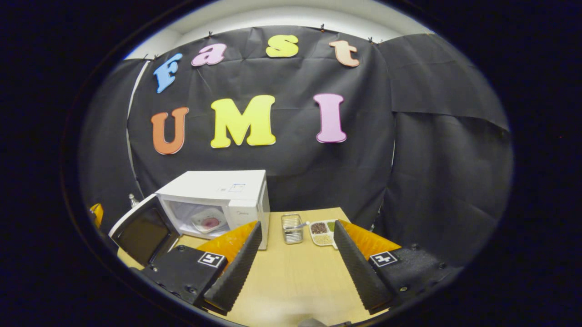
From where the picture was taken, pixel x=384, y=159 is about 80.8 cm away.
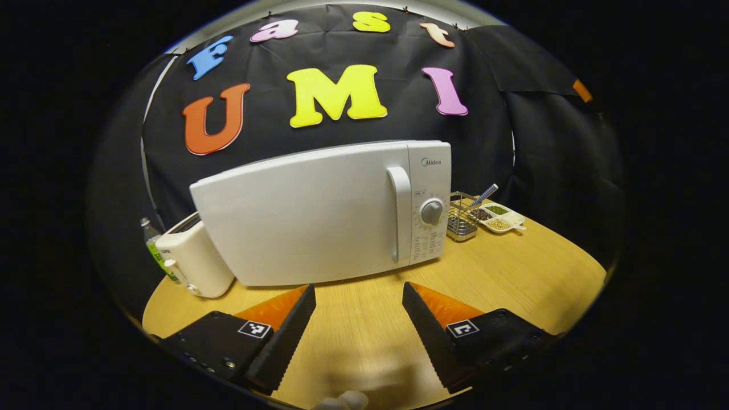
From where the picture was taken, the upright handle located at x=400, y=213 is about 23.6 cm away.
